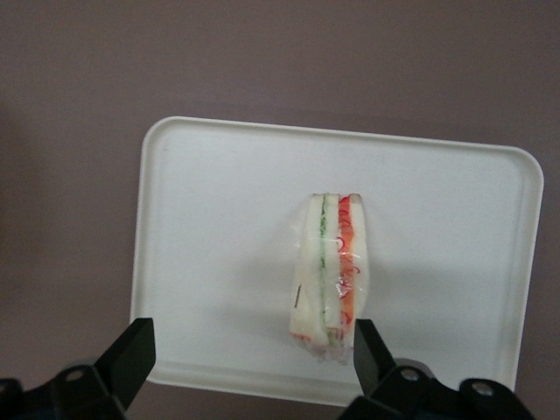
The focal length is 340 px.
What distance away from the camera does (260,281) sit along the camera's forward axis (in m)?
0.338

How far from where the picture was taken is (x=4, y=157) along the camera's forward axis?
1.142 feet

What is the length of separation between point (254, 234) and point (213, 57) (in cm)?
17.8

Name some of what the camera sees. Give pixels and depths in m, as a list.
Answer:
- sandwich (332,278): 0.265 m
- tray (220,211): 0.337 m

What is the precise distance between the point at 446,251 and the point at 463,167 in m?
0.082

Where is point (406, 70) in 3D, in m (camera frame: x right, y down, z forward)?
(0.118, -0.137, 0.320)

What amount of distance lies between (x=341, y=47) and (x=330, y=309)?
9.50 inches

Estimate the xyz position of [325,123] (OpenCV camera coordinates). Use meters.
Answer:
(0.042, -0.087, 0.327)

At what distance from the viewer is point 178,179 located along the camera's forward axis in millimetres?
337

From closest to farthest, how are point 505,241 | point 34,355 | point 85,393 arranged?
point 85,393
point 505,241
point 34,355

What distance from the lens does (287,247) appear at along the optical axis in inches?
13.19

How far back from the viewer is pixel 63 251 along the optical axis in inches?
13.77

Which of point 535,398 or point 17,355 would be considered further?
point 17,355

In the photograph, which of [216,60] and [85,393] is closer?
[85,393]

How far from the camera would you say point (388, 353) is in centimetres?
11.7

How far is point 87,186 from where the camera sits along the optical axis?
1.131 feet

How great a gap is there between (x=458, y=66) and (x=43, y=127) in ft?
1.357

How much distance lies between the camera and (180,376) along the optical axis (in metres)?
0.345
